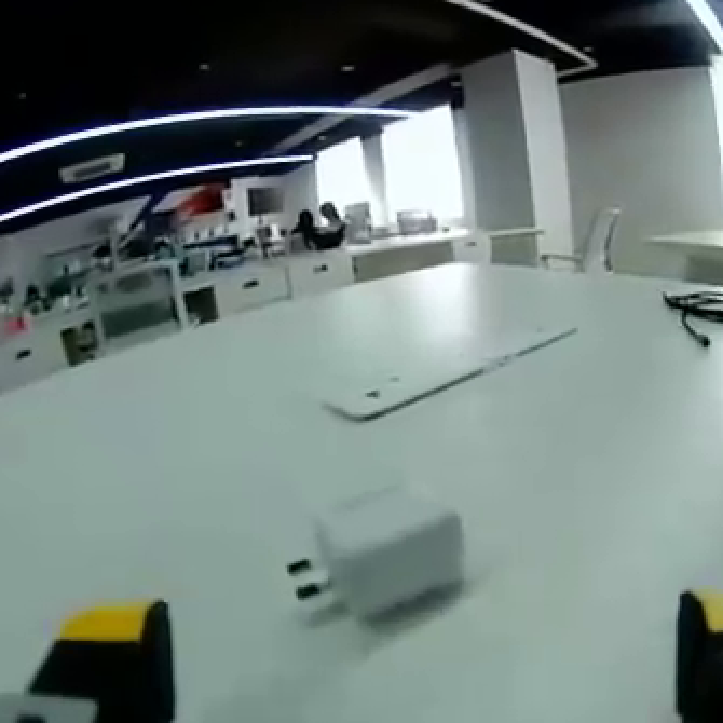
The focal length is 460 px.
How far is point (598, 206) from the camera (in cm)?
481.6
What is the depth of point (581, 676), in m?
0.12
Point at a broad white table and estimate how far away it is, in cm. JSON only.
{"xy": [579, 501], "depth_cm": 21.0}
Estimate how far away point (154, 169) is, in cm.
515.8
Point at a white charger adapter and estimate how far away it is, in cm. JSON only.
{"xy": [389, 549], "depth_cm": 14.9}
